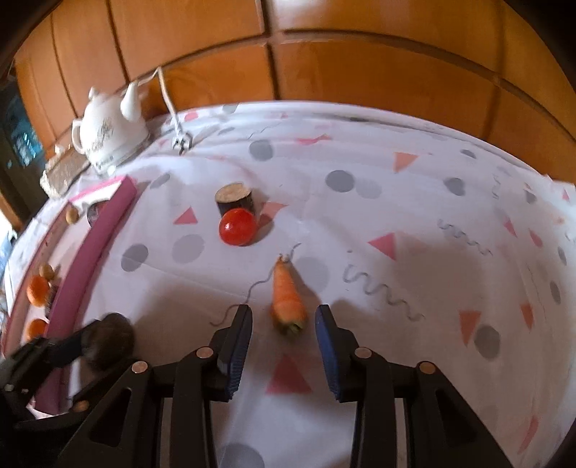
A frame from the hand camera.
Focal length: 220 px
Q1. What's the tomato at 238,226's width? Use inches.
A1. 1.1in

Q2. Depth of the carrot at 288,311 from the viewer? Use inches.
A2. 4.7in

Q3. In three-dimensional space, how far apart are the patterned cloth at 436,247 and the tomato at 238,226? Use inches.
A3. 6.5in

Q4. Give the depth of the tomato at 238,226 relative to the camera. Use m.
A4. 0.160m

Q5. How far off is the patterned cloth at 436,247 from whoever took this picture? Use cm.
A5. 15.6cm

